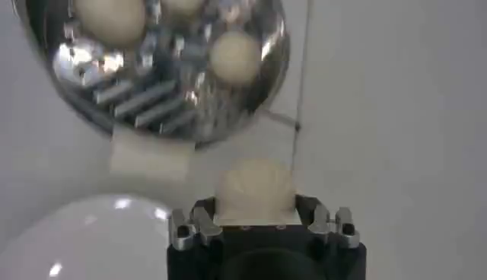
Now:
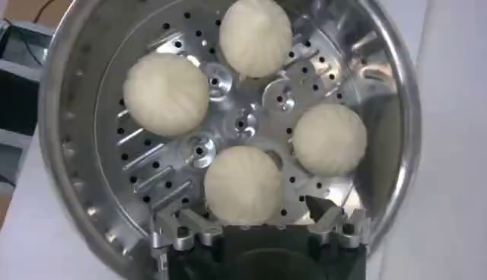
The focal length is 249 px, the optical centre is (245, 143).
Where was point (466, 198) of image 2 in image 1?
[342, 139]
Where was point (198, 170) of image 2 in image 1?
[139, 76]
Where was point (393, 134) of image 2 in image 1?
[273, 53]
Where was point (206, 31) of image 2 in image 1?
out of view
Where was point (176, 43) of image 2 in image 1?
out of view
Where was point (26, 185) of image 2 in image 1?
out of view
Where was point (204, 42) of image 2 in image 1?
out of view
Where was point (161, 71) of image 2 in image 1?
out of view
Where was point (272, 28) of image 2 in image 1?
out of view
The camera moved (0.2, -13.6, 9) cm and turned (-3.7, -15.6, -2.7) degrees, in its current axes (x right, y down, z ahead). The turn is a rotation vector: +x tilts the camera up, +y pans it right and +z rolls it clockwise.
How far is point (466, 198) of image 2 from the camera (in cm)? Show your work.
In image 1: (342, 139)
Lens distortion: small
With the camera's turn undone = (342, 139) rotated by (3.7, 15.6, 2.7) degrees = (433, 128)
Shift in y = 128 - 198 = -70 px
Pixels from centre = 128 - 143 = -15 px
Depth = (focal length * move down - pixels from centre * move ahead) / shift = (249 * (-13.6) - (-15) * 9) / (-70) = (-3386.4 - (-135)) / (-70) = -3251.4 / (-70) = 46.4 cm
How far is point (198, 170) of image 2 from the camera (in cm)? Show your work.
In image 1: (139, 76)
Lens distortion: small
With the camera's turn undone = (139, 76) rotated by (3.7, 15.6, 2.7) degrees = (215, 61)
Shift in y = 61 - 170 = -109 px
Pixels from centre = 61 - 143 = -82 px
Depth = (focal length * move down - pixels from centre * move ahead) / shift = (249 * (-13.6) - (-82) * 9) / (-109) = (-3386.4 - (-738)) / (-109) = -2648.4 / (-109) = 24.3 cm
